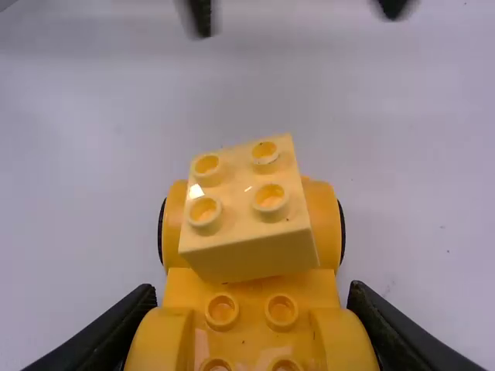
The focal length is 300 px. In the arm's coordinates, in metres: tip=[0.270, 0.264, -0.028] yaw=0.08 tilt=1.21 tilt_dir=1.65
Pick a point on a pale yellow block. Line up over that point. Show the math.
Pale yellow block: pixel (241, 235)
Where the gripper would land: (250, 300)
Gap right in the picture: about -0.002 m
Gap up in the picture: about 0.001 m
Picture right, in the arm's axes = (cos(yaw), sin(yaw)) = (cos(0.08), sin(0.08)) = (0.997, 0.080)
Picture up, in the arm's axes = (-sin(yaw), cos(yaw)) = (-0.080, 0.997)
Move = gap right * picture right + gap up * picture up = -0.002 * (0.997, 0.080) + 0.001 * (-0.080, 0.997) = (-0.002, 0.001) m
New position = tip + move = (0.270, 0.264) + (-0.002, 0.001) = (0.268, 0.265) m
Distance to move = sqrt((-0.002)^2 + 0.001^2) = 0.002 m
Lined up already (within 0.02 m)? 0.002 < 0.02, so yes
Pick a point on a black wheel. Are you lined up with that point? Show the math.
Black wheel: pixel (160, 223)
Where the gripper would land: (250, 300)
Gap right in the picture: about -0.030 m
Gap up in the picture: about 0.019 m
Picture right, in the arm's axes = (cos(yaw), sin(yaw)) = (cos(0.08), sin(0.08)) = (0.997, 0.080)
Picture up, in the arm's axes = (-sin(yaw), cos(yaw)) = (-0.080, 0.997)
Move = gap right * picture right + gap up * picture up = -0.030 * (0.997, 0.080) + 0.019 * (-0.080, 0.997) = (-0.031, 0.017) m
New position = tip + move = (0.270, 0.264) + (-0.031, 0.017) = (0.239, 0.281) m
Distance to move = sqrt((-0.031)^2 + 0.017^2) = 0.035 m
Lined up (within 0.02 m)? 0.035 >= 0.02, so no
